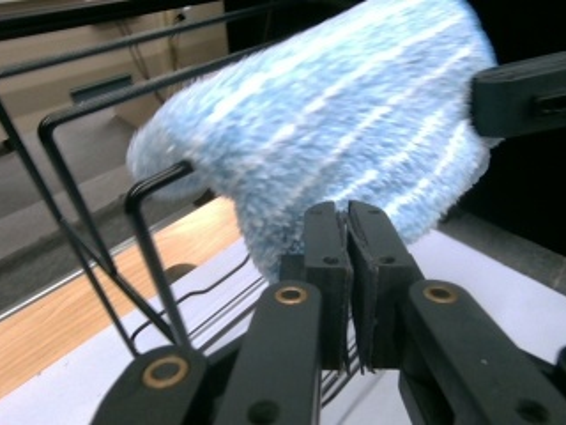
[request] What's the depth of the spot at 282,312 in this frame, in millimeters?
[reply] 63mm
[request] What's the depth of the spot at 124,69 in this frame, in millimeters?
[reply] 1322mm
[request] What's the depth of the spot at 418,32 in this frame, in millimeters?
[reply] 154mm
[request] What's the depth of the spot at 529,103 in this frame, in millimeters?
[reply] 144mm
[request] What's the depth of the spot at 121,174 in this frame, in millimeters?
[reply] 1572mm
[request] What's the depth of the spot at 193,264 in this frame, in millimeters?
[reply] 437mm
